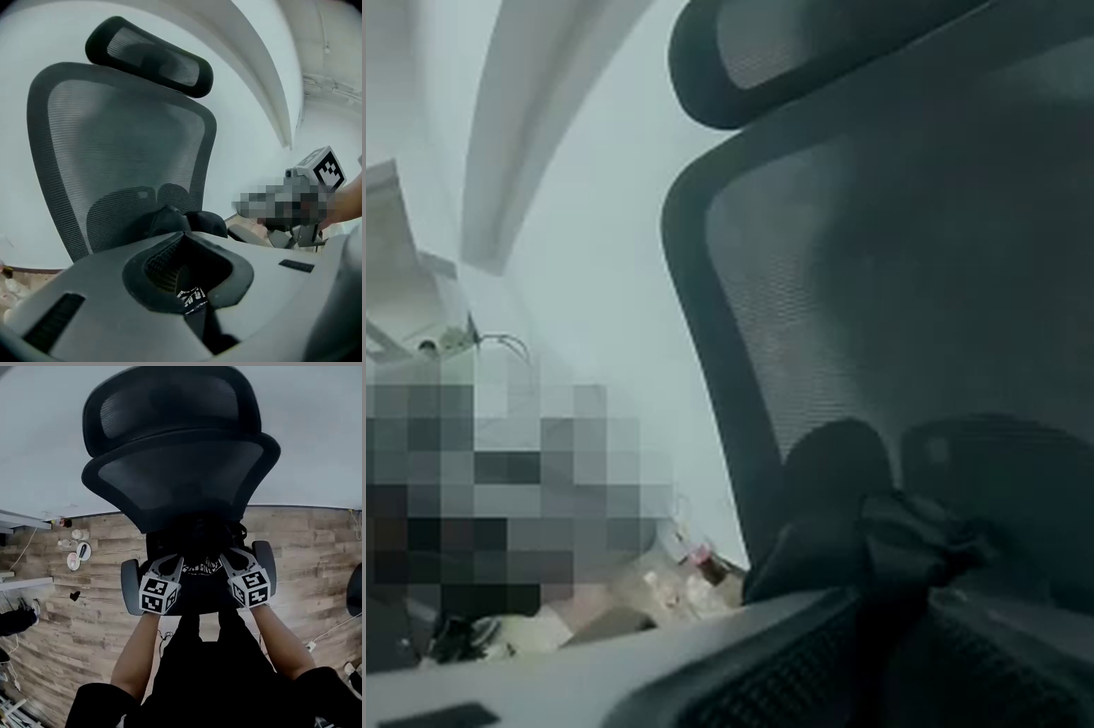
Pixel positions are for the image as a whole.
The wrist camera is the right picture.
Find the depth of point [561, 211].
1.009 metres from the camera.
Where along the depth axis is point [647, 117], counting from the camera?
Depth: 0.617 metres.
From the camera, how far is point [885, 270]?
0.297 metres.
